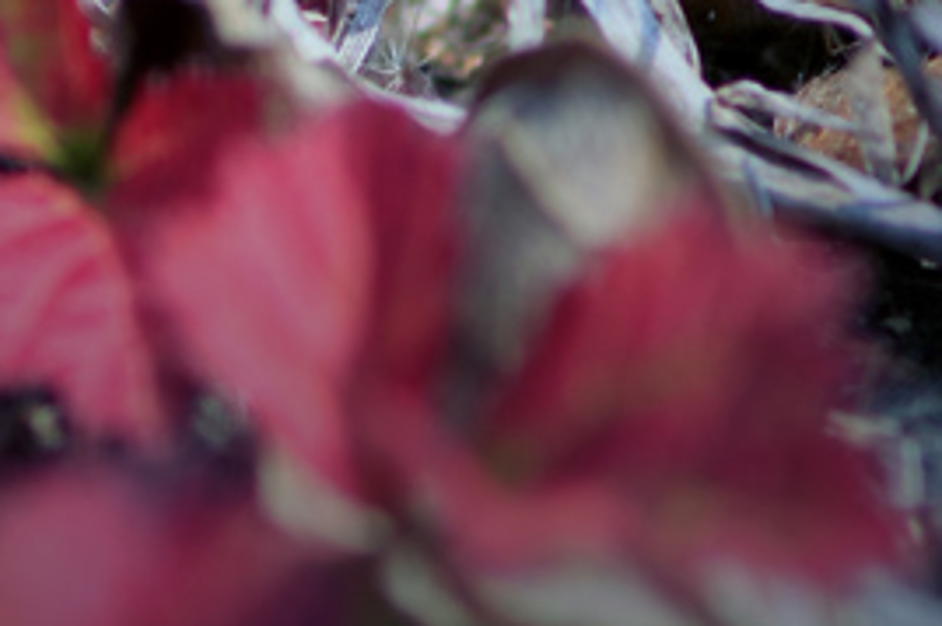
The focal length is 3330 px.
Operator: How much distance separates the camera from the red leaf seen at (586, 403)?
Robot: In this image, the depth of the red leaf seen at (586, 403) is roughly 15.8cm.
Operator: what is distance between the red leaf seen at (586, 403) and pixel (50, 333)
Robot: The Euclidean distance from the red leaf seen at (586, 403) to pixel (50, 333) measures 2.8cm.
Operator: Pixel (50, 333) is less than 20cm from camera, true?
Robot: Yes
Operator: I want to know how far pixel (323, 498) is from the camera.
Robot: In this image, the depth of pixel (323, 498) is roughly 16.1cm.
Operator: Which object has the greater depth, pixel (817, 218) or pixel (597, 400)?
Robot: Of pixel (817, 218) and pixel (597, 400), the camera is farther from pixel (817, 218).
